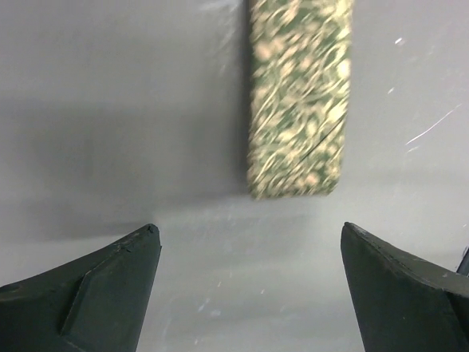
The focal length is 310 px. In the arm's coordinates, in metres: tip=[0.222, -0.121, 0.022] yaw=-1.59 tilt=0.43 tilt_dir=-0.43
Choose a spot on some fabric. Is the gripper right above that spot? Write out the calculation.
Fabric: at (299, 36)
Going straight down, the gripper lands at: (244, 215)
Offset right in the image ~ 0.019 m
Offset up in the image ~ 0.083 m
Image right, in the arm's axes = (cos(yaw), sin(yaw)) = (cos(-1.59), sin(-1.59)) = (-0.019, -1.000)
Image up, in the arm's axes = (-sin(yaw), cos(yaw)) = (1.000, -0.019)
Move = offset right * image right + offset up * image up = 0.019 * (-0.019, -1.000) + 0.083 * (1.000, -0.019) = (0.083, -0.021) m
Goal = tip + move = (0.222, -0.121) + (0.083, -0.021) = (0.305, -0.142) m
Length of the move = sqrt(0.083**2 + (-0.021)**2) = 0.086 m
Lined up (within 0.02 m)? 0.086 >= 0.02, so no
